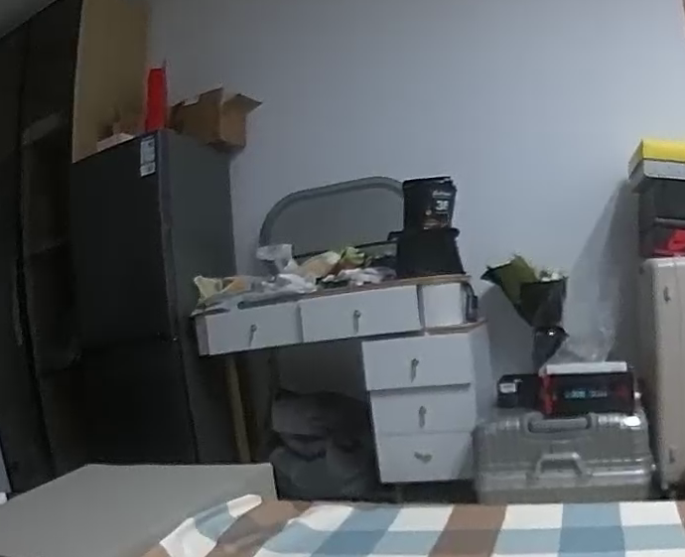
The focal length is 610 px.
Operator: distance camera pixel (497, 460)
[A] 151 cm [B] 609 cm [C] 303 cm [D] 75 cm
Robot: A
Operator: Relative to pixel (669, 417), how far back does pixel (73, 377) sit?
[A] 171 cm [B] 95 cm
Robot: B
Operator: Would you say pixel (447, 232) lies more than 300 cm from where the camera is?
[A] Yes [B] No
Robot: B
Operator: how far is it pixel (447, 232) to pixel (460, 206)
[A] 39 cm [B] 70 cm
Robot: A
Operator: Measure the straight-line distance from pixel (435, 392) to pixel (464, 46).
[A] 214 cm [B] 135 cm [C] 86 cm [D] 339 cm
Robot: B
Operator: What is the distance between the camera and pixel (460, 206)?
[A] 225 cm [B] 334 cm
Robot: A
